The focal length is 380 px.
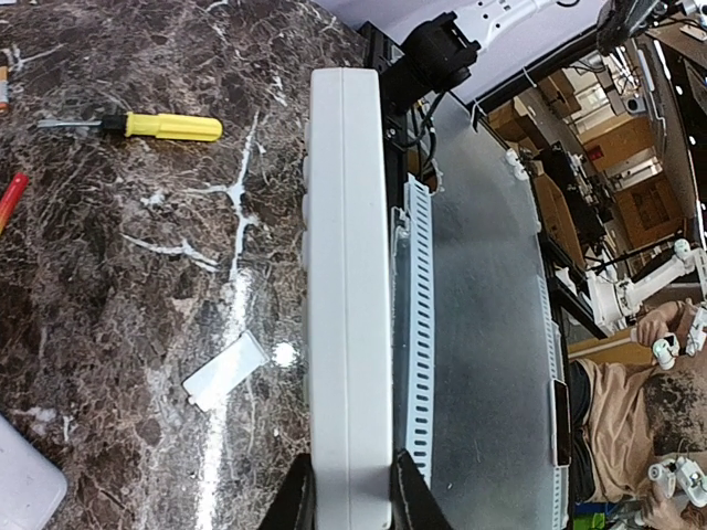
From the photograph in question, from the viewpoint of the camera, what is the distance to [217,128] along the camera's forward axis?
280mm

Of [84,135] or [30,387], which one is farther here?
[84,135]

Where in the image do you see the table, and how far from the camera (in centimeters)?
(276, 298), 28.3 centimeters

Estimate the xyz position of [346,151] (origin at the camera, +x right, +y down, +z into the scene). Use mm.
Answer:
(1, -29, 92)

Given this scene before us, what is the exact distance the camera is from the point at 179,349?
22.2cm

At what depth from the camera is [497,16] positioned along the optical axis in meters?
0.35

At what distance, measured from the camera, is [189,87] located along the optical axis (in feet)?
0.96

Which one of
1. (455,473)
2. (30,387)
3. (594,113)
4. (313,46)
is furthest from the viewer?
(594,113)

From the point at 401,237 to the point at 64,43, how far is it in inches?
15.05

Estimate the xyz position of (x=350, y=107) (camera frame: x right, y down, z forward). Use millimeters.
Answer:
(2, -42, 94)

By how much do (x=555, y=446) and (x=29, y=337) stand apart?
2.157 ft

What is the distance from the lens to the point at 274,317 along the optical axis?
27.6 cm

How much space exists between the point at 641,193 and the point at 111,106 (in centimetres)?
512.7

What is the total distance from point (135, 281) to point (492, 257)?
0.48 m

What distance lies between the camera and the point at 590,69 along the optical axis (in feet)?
1.82

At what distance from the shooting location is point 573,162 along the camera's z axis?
3.00 m

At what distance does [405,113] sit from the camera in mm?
496

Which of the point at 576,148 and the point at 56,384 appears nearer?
the point at 56,384
